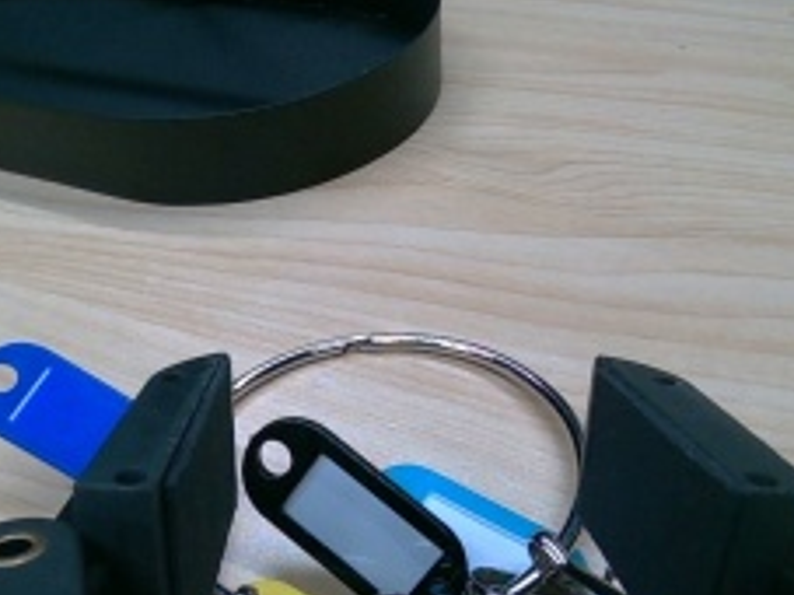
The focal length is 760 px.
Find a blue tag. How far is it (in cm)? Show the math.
Pixel: (43, 404)
Opposite edges: (18, 443), (65, 361)
Size in the image = √((65 − 18)² + (443 − 361)²) = 95 px
Actual size ≈ 1.9 cm
Distance from the camera = focal length × actual size ÷ size in the image = 760 × 1.9 ÷ 95 = 15.2 cm
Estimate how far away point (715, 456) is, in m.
0.078
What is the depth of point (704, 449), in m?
0.079
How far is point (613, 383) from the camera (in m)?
0.096
